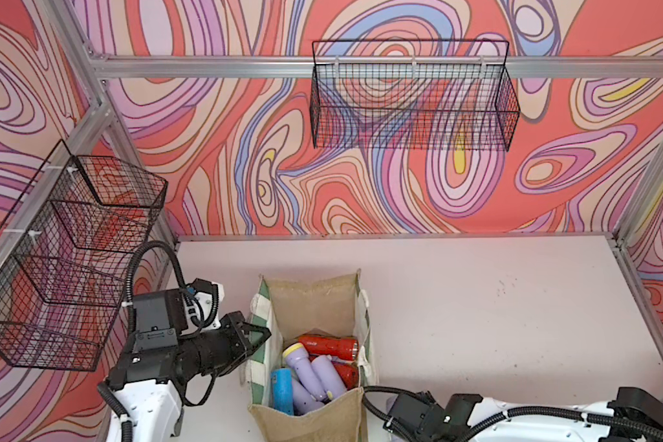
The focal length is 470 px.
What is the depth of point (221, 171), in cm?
111.3
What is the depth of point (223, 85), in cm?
95.5
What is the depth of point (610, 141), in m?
1.052
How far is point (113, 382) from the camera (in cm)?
53.5
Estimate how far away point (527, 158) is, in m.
1.097
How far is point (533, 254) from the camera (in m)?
1.245
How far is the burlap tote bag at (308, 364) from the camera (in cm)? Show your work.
Actual size ≈ 19.7 cm
Opposite edges: (246, 368), (371, 361)
Size in pixels = √((371 − 246)² + (368 − 361)²) = 125 px
Distance = focal length × actual size / size in pixels = 470 × 19.7 / 125 = 74.1 cm
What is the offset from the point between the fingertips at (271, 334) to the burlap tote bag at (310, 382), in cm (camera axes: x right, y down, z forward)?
5.1, 10.1, 10.2
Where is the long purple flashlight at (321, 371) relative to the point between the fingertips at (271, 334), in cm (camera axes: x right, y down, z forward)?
7.3, 8.0, 9.1
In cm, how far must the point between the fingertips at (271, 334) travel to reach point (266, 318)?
3.6
